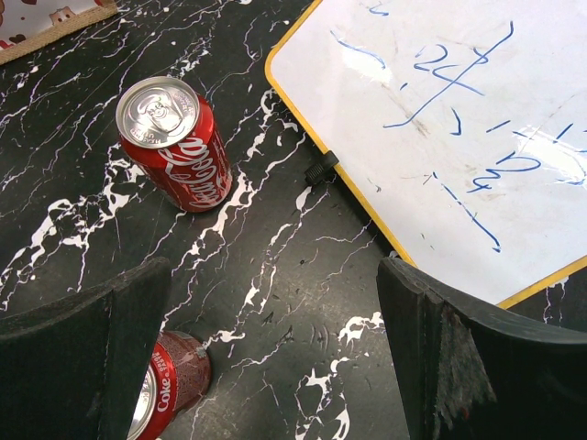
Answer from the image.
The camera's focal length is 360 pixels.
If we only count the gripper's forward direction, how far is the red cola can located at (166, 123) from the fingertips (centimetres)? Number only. 11.4
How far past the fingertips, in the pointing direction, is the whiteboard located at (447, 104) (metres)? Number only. 0.161
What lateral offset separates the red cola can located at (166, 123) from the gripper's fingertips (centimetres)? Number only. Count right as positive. -7.1
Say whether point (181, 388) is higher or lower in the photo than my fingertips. lower
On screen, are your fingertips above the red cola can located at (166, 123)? no
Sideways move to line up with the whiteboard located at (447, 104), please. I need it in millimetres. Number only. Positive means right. 128
